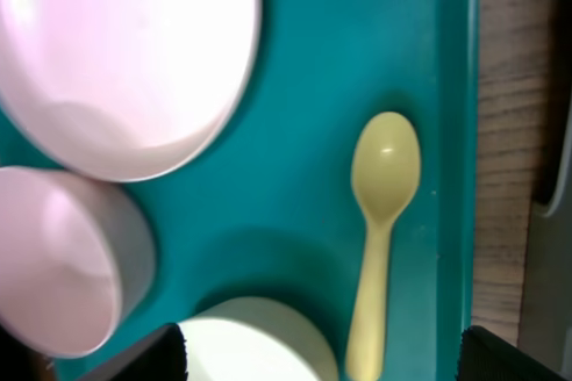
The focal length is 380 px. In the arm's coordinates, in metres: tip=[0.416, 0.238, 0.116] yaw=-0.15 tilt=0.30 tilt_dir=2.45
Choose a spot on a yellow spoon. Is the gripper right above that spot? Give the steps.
Yellow spoon: pixel (387, 150)
Where the gripper would land: (374, 219)
Offset right in the image ≈ 0.005 m
Offset up in the image ≈ 0.036 m
Image right, in the arm's axes = (cos(yaw), sin(yaw)) = (cos(-0.15), sin(-0.15)) = (0.989, -0.149)
Image up, in the arm's axes = (-sin(yaw), cos(yaw)) = (0.149, 0.989)
Move = offset right × image right + offset up × image up = 0.005 × (0.989, -0.149) + 0.036 × (0.149, 0.989) = (0.010, 0.035) m
Target = tip + move = (0.416, 0.238) + (0.010, 0.035) = (0.426, 0.273) m
Length of the move = √(0.010² + 0.035²) = 0.036 m
Lined up (within 0.02 m)? 0.036 ≥ 0.02, so no
